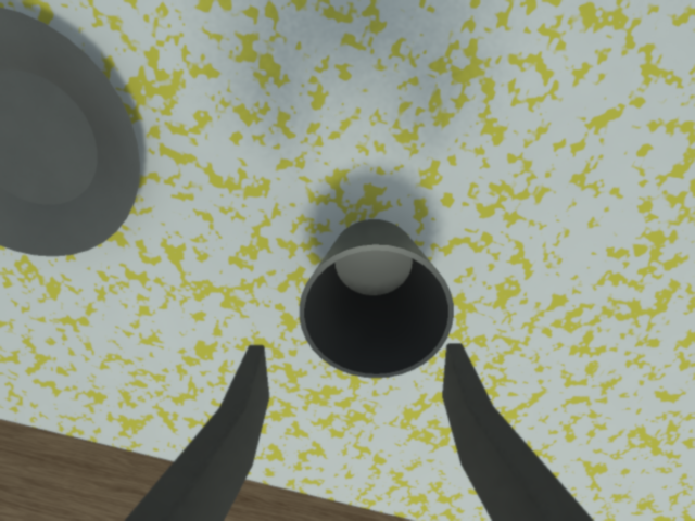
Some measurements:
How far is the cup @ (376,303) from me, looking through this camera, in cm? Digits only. 32
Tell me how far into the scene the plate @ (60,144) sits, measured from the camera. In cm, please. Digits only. 29
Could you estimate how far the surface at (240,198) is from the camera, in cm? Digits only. 31
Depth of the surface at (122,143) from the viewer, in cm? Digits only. 28
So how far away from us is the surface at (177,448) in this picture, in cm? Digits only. 40
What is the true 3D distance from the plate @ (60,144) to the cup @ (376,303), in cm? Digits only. 23
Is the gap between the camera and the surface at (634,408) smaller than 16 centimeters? no
